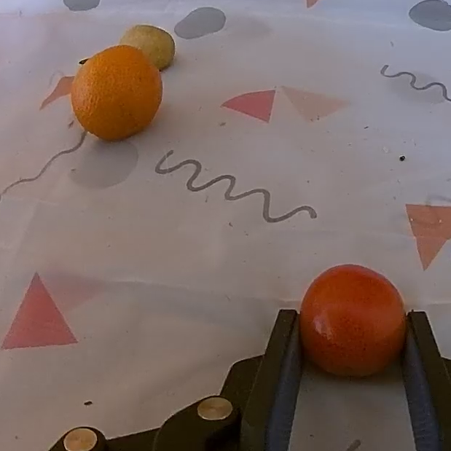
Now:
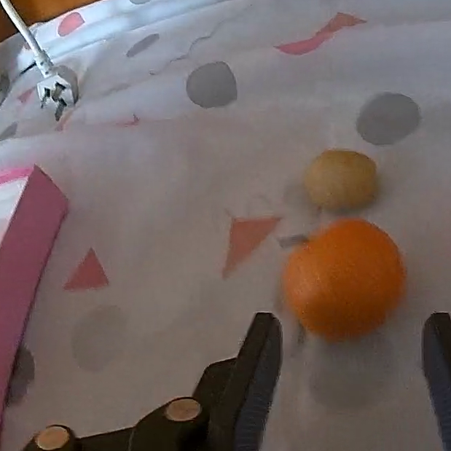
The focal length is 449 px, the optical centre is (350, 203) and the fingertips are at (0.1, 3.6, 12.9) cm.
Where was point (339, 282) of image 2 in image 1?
[101, 77]
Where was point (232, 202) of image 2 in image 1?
[65, 67]
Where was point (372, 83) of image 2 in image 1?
[199, 1]
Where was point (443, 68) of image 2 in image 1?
out of view
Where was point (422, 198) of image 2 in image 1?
[203, 70]
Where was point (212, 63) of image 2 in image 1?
out of view
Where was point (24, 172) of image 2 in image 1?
out of view
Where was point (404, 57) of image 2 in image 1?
out of view
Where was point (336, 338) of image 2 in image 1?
[101, 139]
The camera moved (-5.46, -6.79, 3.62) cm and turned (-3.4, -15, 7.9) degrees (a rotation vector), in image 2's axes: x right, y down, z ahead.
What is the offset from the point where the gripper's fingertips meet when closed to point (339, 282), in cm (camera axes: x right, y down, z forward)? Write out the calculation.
In image 1: (101, 77)
Lens distortion: too large to triangulate
Estimated depth ≈ 12.6 cm
Right of the camera = (x − centre x) × depth / focal length = (339 − 350) × 12.6 / 449 = -0.3 cm
Down from the camera = (y − centre y) × depth / focal length = (282 − 203) × 12.6 / 449 = 2.2 cm
From the fingertips = (right, down, depth) − fingertips = (-0.3, 2.2, 12.6) − (0.1, 3.6, 12.9) = (-0.4, -1.4, -0.3) cm
If I closed now, would that point be between the fingertips? maybe
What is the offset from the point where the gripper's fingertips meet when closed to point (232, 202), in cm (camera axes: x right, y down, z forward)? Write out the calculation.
In image 1: (65, 67)
Lens distortion: too large to triangulate
Estimated depth ≈ 19.0 cm
Right of the camera = (x − centre x) × depth / focal length = (232 − 350) × 19.0 / 449 = -5.0 cm
Down from the camera = (y − centre y) × depth / focal length = (202 − 203) × 19.0 / 449 = 0.0 cm
From the fingertips = (right, down, depth) − fingertips = (-5.0, 0.0, 19.0) − (0.1, 3.6, 12.9) = (-5.1, -3.6, 6.1) cm
If I closed now, would that point be between the fingertips? no
